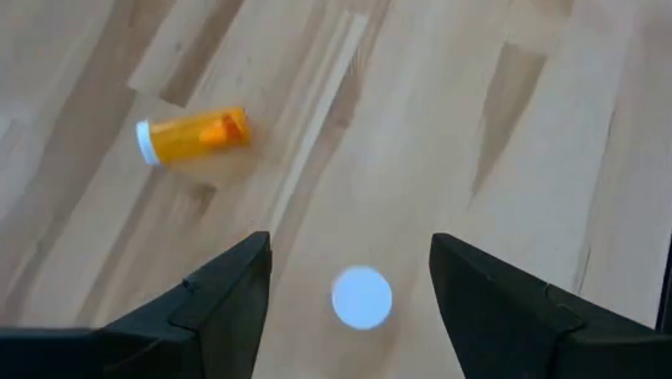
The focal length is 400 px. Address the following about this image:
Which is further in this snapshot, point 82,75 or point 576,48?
point 576,48

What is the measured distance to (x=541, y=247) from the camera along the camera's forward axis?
0.821ft

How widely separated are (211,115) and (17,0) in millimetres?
178

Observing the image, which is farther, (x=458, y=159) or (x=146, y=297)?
(x=458, y=159)

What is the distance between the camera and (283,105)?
0.26 meters

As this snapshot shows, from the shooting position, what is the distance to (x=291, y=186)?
0.823 ft

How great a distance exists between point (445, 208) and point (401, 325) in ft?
0.25

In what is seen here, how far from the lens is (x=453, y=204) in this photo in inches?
9.98

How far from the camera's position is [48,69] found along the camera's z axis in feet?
0.85

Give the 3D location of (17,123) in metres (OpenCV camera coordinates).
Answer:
(-0.209, -0.043, 0.250)

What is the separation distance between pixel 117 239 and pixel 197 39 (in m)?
0.14

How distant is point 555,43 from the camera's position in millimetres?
284

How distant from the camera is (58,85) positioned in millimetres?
258

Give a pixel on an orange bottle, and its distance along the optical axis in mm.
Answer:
[191,137], 236 mm

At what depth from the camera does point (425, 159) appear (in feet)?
0.85

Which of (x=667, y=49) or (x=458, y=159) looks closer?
(x=458, y=159)

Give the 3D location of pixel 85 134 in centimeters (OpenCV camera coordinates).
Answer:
(-16.4, -3.6, 25.2)

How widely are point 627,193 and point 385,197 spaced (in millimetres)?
157

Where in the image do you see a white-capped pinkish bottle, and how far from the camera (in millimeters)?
(363, 299), 174 millimeters
